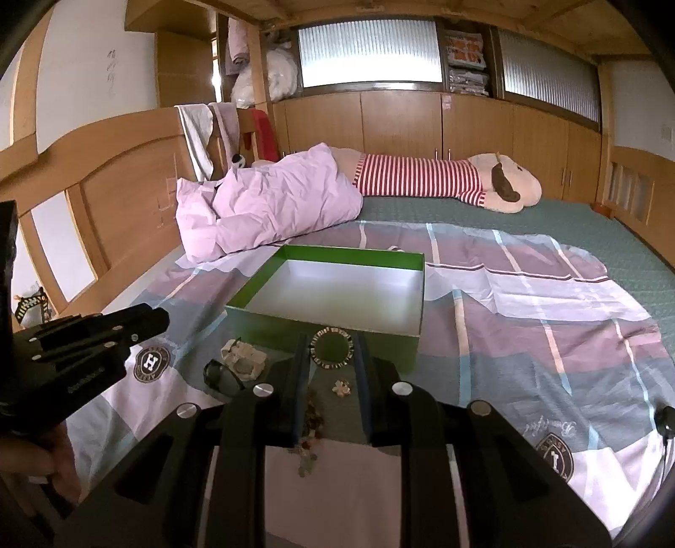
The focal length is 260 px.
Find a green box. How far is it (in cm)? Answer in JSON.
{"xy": [308, 288], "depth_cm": 49.7}
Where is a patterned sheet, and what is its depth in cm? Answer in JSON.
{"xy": [528, 328], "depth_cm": 33.5}
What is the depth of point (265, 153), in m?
1.113
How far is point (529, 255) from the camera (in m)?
0.522
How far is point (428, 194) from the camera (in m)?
0.947
